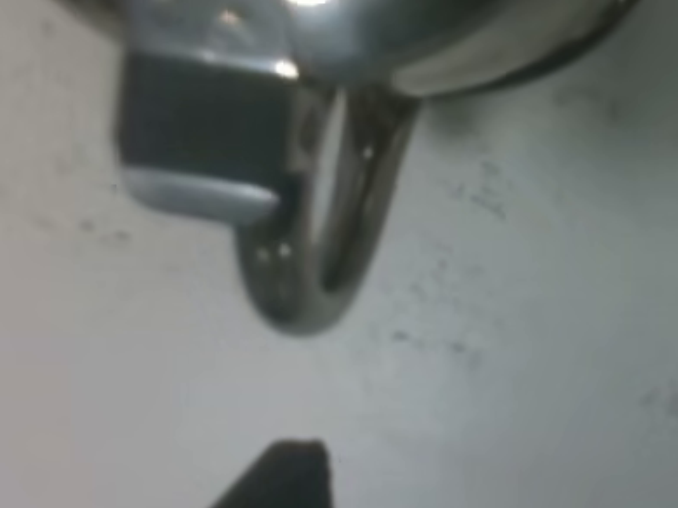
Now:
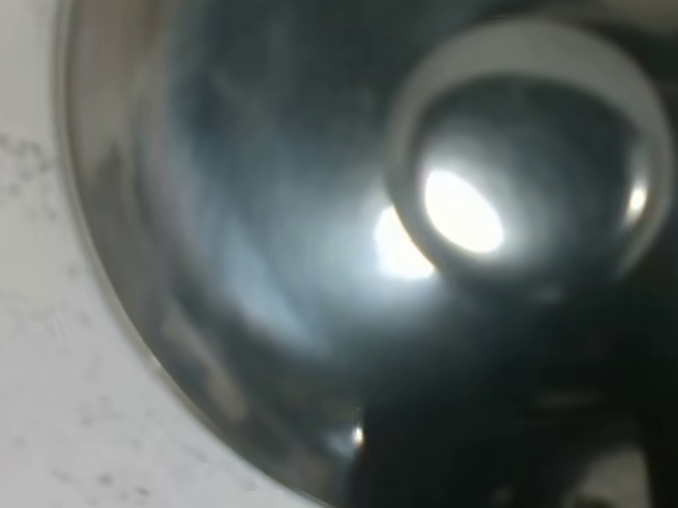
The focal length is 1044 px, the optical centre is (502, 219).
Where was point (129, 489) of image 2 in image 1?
[104, 234]
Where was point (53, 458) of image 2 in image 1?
[33, 206]
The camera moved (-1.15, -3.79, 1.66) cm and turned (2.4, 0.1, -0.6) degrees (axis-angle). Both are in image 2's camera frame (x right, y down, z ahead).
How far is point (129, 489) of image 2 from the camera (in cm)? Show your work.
Same point in image 1: (104, 234)
Lens distortion: small
With the camera's turn undone = (104, 234) rotated by (-2.4, -0.1, 0.6) degrees = (101, 274)
Disparity in y = 274 − 489 = -215 px
Pixels from centre = 274 − 219 = 55 px
Depth = (focal length × move down − pixels from centre × move ahead) ÷ disparity = (1044 × (-3.79) − 55 × 1.66) ÷ (-215) = (-3956.76 − 91.3) ÷ (-215) = -4048.06 ÷ (-215) = 18.8 cm
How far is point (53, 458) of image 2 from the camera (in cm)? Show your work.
Same point in image 1: (33, 206)
Lens distortion: small
With the camera's turn undone = (33, 206) rotated by (-2.4, -0.1, 0.6) degrees = (31, 245)
Disparity in y = 245 − 458 = -213 px
Pixels from centre = 245 − 219 = 26 px
Depth = (focal length × move down − pixels from centre × move ahead) ÷ disparity = (1044 × (-3.79) − 26 × 1.66) ÷ (-213) = (-3956.76 − 43.16) ÷ (-213) = -3999.92 ÷ (-213) = 18.8 cm
